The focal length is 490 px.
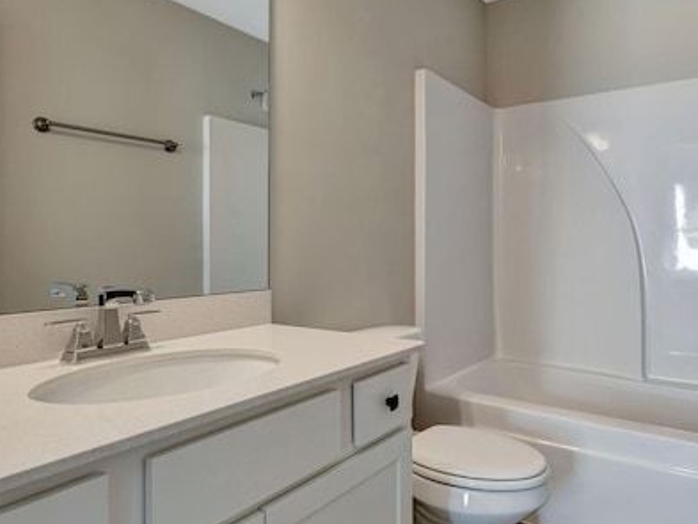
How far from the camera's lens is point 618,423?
167 cm

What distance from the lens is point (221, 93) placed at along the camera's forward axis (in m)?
1.45

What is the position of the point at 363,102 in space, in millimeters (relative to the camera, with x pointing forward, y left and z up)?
(1870, -68, 608)

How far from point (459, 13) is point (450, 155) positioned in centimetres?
79

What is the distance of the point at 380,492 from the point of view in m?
1.08

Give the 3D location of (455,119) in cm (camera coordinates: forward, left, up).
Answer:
(235, -54, 70)

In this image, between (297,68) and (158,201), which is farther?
(297,68)

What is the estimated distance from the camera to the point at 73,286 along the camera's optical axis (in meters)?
1.16

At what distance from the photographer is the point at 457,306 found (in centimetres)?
238

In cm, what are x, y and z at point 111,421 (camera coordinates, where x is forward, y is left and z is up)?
(72, 31, -21)

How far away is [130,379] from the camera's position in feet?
3.65

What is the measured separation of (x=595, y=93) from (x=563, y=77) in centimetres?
20

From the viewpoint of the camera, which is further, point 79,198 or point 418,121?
point 418,121

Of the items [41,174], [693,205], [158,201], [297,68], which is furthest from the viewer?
[693,205]

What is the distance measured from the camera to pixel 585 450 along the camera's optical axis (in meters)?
1.70

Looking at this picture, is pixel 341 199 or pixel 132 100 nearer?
pixel 132 100

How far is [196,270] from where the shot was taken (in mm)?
1387

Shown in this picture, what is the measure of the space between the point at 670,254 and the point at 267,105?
6.30ft

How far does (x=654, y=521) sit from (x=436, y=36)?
2.21 metres

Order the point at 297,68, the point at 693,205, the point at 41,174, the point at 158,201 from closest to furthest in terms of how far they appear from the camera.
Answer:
the point at 41,174, the point at 158,201, the point at 297,68, the point at 693,205

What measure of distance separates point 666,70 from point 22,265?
102 inches

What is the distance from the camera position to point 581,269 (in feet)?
7.88

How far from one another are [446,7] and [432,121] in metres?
0.66
